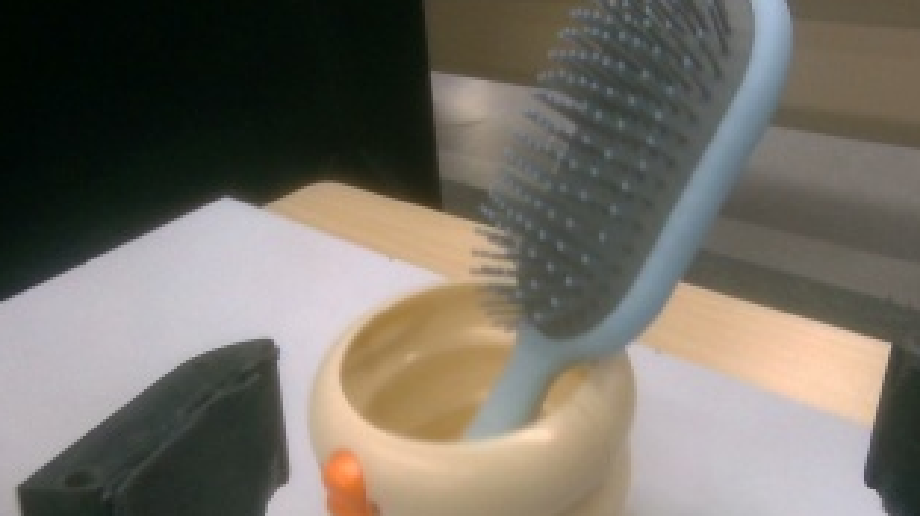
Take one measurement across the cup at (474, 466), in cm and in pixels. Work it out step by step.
Real size ≈ 9.8 cm
Opposite edges: (315, 456), (630, 477)
Size in pixels = √((630 − 315)² + (477 − 456)²) = 316 px
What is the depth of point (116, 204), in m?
1.180
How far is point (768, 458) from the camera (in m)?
0.286
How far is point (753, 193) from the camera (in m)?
1.964
